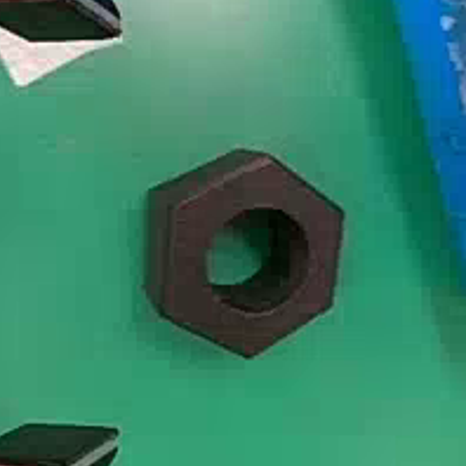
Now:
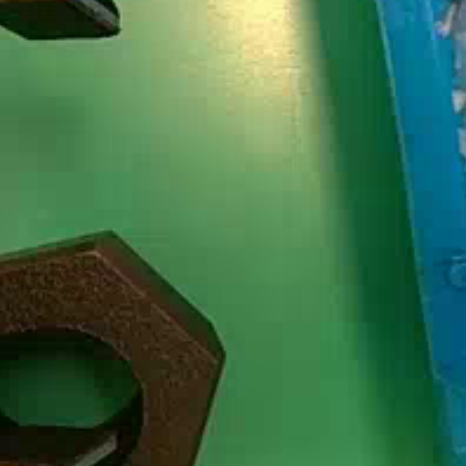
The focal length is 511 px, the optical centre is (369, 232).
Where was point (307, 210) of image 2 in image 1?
[352, 114]
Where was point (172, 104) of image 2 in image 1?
[258, 53]
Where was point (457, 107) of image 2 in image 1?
[446, 27]
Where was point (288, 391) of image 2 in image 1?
[357, 237]
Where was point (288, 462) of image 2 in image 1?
[363, 282]
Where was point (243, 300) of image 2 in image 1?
[322, 181]
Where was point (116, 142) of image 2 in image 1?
[228, 86]
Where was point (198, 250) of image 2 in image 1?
[290, 152]
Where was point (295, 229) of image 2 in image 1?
[346, 128]
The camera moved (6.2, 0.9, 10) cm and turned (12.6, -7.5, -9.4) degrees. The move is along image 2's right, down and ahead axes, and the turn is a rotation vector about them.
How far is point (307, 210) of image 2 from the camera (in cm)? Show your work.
Match in image 1: (352, 114)
Lens distortion: small
Corrected for the turn = (352, 114) rotated by (-12.6, 7.5, 9.4) degrees = (429, 232)
Parallax in x = 429 - 307 = 122 px
Pixels from centre = 429 - 369 = 60 px
Depth = (focal length × move right - pixels from centre × move ahead) / parallax = (511 × 6.2 - 60 × 10) / 122 = (3168.2 - 600) / 122 = 2568.2 / 122 = 21.1 cm
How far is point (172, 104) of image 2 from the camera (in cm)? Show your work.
Match in image 1: (258, 53)
Lens distortion: small
Corrected for the turn = (258, 53) rotated by (-12.6, 7.5, 9.4) degrees = (350, 164)
Parallax in x = 350 - 172 = 178 px
Pixels from centre = 350 - 369 = -19 px
Depth = (focal length × move right - pixels from centre × move ahead) / parallax = (511 × 6.2 - (-19) × 10) / 178 = (3168.2 - (-190)) / 178 = 3358.2 / 178 = 18.9 cm
